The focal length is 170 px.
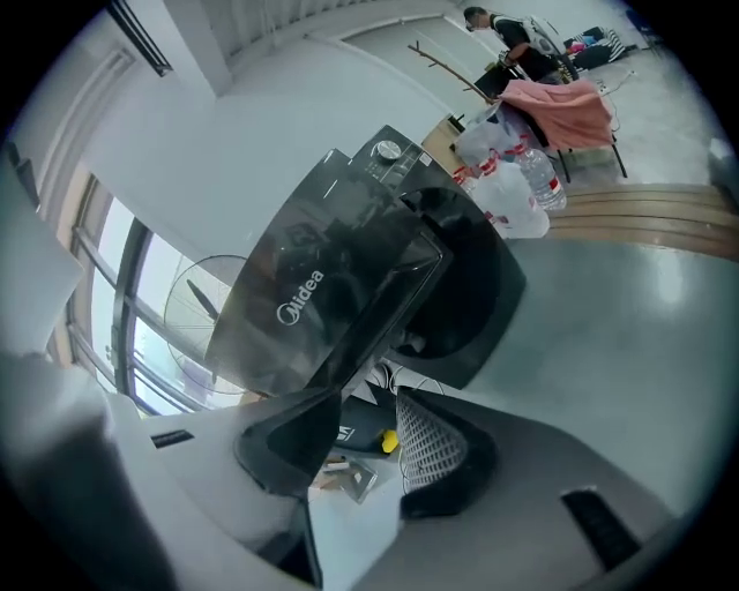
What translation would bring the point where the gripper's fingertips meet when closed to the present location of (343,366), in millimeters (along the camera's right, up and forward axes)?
(-16, -6, 39)

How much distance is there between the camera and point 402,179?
1.332 feet

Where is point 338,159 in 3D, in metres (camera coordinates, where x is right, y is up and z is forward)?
(-0.021, 0.096, 0.100)

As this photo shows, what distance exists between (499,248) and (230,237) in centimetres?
150.0

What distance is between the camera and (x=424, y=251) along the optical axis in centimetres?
13.6

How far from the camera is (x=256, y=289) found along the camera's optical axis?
10.8 cm

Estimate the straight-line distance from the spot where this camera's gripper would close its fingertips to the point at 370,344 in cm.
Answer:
4.0

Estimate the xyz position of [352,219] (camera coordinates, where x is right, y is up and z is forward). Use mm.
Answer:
(-12, 55, 115)

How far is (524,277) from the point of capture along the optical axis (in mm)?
617

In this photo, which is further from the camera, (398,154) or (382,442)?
(382,442)

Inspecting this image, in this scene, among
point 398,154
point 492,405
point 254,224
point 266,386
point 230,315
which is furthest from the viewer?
point 254,224

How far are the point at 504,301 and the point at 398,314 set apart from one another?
0.689 meters

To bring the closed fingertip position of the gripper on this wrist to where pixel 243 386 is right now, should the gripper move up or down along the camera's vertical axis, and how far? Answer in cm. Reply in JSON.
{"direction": "down", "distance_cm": 2.3}

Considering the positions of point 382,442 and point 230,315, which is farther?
point 382,442

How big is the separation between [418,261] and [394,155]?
1.401 feet

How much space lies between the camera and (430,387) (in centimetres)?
82.7

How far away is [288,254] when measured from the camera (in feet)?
0.355

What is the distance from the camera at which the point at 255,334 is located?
4.56 inches

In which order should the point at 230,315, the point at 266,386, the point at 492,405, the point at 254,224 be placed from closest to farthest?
the point at 230,315, the point at 266,386, the point at 492,405, the point at 254,224

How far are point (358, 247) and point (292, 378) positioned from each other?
12.3 centimetres

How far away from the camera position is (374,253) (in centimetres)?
12.4

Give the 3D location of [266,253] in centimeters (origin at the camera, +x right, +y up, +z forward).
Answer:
(-6.8, 3.0, 10.3)

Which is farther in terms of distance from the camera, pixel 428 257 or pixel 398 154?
pixel 398 154

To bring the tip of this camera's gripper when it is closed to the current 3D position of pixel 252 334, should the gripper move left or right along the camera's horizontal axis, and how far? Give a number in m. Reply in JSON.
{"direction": "left", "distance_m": 0.081}

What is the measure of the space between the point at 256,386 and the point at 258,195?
1.300 meters

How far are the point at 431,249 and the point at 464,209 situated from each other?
47.4cm

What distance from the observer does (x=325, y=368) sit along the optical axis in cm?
14.5
